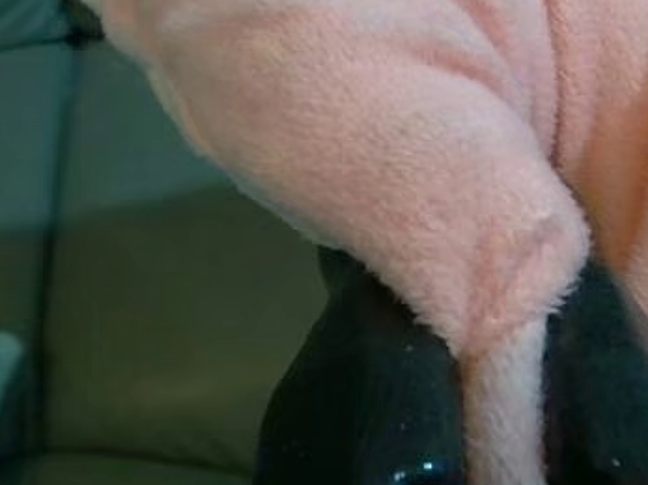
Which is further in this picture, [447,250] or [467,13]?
[467,13]

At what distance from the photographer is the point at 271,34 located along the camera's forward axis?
0.255ft

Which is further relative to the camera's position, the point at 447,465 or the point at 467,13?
the point at 467,13

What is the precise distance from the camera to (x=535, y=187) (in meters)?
0.067

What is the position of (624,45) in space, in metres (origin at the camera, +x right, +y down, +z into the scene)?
(0.040, -0.026, 0.098)

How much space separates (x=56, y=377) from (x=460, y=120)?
0.395 m

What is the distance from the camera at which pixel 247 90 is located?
79mm

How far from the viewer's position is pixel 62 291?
1.482ft

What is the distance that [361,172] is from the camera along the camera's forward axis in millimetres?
68

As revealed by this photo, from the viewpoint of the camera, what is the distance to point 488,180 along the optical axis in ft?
0.217

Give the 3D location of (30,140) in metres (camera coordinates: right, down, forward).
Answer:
(-0.191, -0.067, 0.516)

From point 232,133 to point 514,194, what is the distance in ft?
0.101

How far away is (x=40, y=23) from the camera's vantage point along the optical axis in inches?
21.99

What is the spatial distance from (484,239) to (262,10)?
3.5 centimetres

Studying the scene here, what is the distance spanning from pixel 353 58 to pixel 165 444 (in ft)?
1.177

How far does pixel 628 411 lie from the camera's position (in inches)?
2.30

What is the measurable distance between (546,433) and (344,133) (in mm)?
31

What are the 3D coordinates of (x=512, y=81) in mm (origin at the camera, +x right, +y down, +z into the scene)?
(21, -18, 82)

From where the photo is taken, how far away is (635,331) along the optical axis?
0.208 feet

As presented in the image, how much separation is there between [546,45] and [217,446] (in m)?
0.341
